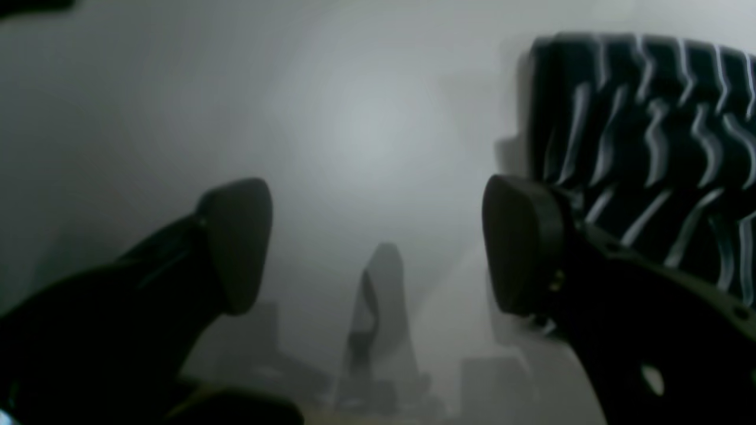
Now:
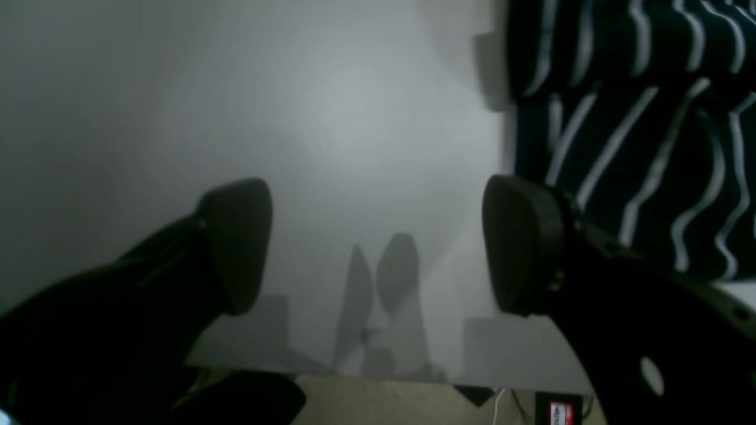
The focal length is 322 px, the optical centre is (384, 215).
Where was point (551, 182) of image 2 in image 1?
hidden
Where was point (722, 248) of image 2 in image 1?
hidden
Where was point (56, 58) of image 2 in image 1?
[140, 98]
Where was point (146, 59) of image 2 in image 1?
[219, 110]
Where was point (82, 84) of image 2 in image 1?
[160, 123]
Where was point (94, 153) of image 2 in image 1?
[159, 184]
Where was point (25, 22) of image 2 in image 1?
[118, 63]
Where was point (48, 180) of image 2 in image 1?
[114, 203]
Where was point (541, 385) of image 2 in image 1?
out of view
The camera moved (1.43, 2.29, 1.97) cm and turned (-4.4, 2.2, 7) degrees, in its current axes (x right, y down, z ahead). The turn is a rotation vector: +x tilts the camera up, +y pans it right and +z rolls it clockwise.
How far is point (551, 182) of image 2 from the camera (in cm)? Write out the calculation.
Same point in image 1: hidden, so can't triangulate
Depth by eye ≈ 18.1 cm
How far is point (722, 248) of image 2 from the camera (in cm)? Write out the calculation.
Same point in image 1: hidden, so can't triangulate
Depth by eye ≈ 16.9 cm
